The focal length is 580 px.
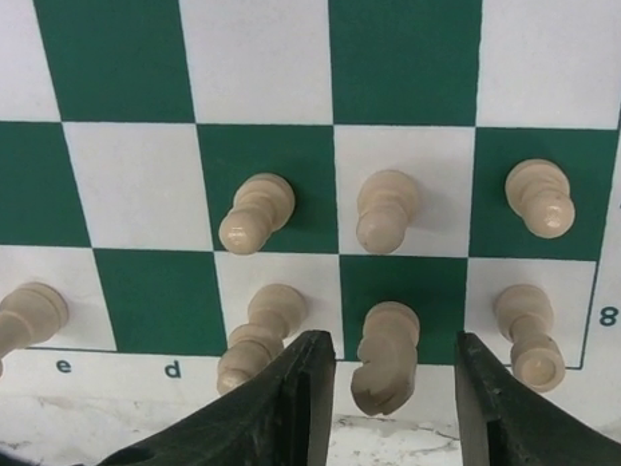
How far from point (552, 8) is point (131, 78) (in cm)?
10.7

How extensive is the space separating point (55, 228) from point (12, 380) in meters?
0.064

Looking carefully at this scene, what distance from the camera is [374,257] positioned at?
16.7 centimetres

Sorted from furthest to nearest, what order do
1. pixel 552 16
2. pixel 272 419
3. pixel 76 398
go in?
pixel 76 398, pixel 552 16, pixel 272 419

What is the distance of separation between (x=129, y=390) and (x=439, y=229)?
0.391 feet

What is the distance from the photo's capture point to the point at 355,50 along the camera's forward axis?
14.7cm

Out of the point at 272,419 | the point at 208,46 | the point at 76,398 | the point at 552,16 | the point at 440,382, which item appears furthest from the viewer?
the point at 76,398

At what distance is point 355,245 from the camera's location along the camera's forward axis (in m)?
0.167

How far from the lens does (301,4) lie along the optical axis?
14.6 cm

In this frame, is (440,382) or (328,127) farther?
(440,382)

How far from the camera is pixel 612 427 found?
0.566ft

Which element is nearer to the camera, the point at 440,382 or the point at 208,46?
the point at 208,46

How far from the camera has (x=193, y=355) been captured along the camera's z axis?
0.194 metres

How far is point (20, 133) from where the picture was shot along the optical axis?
17.6cm

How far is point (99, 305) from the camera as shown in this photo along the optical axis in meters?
0.193

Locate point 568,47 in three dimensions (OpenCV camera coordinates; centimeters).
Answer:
(6.2, -4.5, 13.5)

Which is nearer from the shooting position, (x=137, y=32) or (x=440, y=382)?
(x=137, y=32)

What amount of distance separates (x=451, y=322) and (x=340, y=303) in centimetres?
3.4

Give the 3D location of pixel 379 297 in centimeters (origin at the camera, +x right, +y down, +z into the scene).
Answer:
(2.1, 1.9, 17.2)

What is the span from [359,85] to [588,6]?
0.190 ft

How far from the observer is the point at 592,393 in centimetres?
16.9

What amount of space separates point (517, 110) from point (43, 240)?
0.142m

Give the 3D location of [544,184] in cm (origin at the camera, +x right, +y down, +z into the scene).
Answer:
(5.6, -1.2, 13.3)
